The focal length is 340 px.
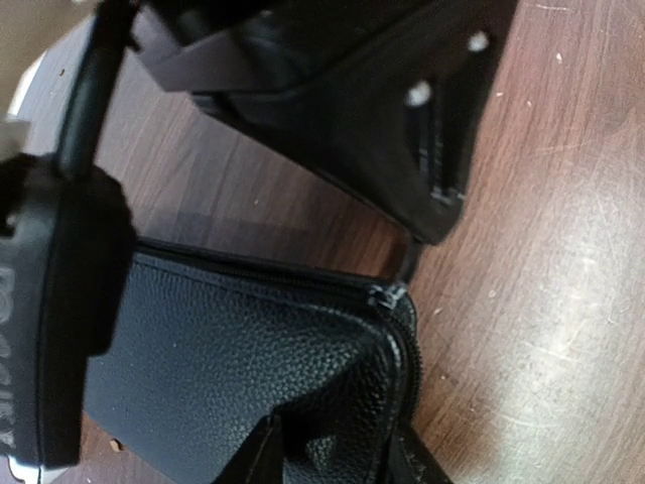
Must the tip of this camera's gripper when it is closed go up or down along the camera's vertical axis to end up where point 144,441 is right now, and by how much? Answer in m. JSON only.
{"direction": "down", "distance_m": 0.034}

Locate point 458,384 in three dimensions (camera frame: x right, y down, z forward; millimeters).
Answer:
(45, 47, 108)

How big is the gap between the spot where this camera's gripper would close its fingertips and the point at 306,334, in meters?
0.031

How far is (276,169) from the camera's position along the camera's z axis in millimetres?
141

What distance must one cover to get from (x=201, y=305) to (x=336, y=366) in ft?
0.177

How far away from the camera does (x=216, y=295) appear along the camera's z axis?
0.363 feet

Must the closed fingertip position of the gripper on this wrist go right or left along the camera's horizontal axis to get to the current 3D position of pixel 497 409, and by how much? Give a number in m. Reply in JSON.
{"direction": "right", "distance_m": 0.058}

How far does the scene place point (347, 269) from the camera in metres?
0.127

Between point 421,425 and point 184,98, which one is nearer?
point 421,425

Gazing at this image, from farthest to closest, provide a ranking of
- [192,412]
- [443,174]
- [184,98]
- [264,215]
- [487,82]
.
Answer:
[184,98]
[264,215]
[192,412]
[443,174]
[487,82]

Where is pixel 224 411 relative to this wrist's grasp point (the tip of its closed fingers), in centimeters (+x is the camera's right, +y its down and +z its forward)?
(-3.8, 0.2, 1.2)

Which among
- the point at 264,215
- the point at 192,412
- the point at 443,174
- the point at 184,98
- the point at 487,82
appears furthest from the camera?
the point at 184,98

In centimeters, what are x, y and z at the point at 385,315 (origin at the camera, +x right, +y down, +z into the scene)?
(1.5, 1.7, 9.1)

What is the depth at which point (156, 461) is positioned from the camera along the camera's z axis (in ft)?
0.390

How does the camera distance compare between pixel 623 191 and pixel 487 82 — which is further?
pixel 623 191

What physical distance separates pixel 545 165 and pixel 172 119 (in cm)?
18.7

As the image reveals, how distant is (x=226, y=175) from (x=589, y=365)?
0.558 feet

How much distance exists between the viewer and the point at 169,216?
0.529 feet

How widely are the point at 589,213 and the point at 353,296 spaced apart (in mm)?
91

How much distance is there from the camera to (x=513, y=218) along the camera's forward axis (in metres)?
0.108

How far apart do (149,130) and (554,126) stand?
0.209 meters

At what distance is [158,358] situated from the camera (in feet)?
0.396

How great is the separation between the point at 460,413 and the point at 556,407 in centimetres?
3.7

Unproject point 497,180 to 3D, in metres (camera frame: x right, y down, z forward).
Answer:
(0.060, -0.026, 0.111)

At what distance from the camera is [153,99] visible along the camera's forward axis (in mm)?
180

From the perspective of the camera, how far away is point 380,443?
0.083 m

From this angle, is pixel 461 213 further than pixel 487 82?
Yes
